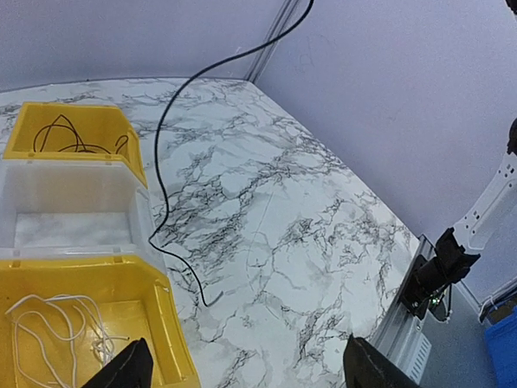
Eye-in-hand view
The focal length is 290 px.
Increasing the gripper's distance from the yellow plastic bin near (52, 130) requires a lateral move to the right.
Sideways direction for the white translucent bin near (54, 208) to reach alignment with the gripper, in image terms: right.
The white translucent bin near (54, 208) is the target; the vertical direction the yellow plastic bin near (52, 130) needs to travel in the image is down.
